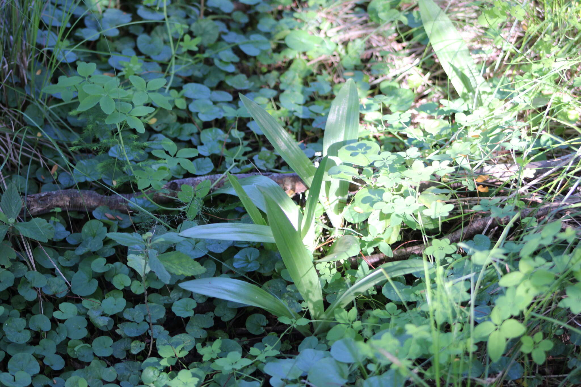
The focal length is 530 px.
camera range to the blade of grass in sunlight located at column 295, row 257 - 0.687 m
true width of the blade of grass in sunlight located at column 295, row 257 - 0.034 m
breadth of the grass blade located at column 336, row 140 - 0.049 m
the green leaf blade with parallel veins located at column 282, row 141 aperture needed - 0.029 m
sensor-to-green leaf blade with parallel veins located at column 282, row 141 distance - 0.813 m
